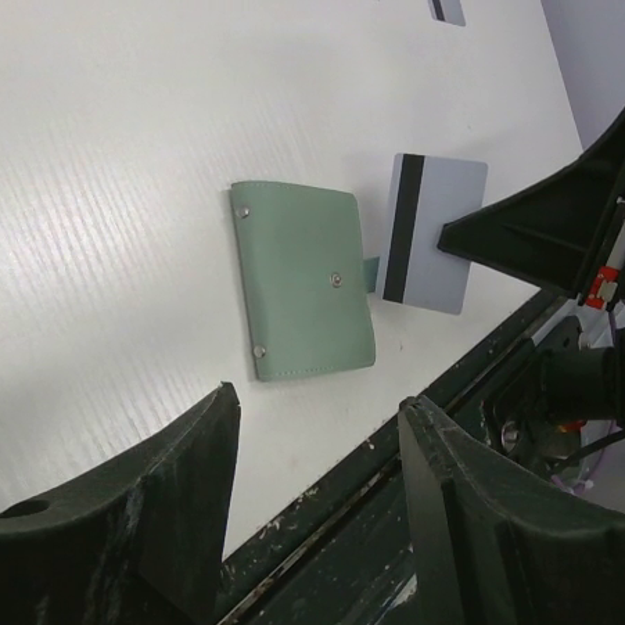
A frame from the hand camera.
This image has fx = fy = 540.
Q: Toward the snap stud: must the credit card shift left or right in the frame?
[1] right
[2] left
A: [2]
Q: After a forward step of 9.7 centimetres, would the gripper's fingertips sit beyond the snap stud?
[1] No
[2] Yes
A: [1]
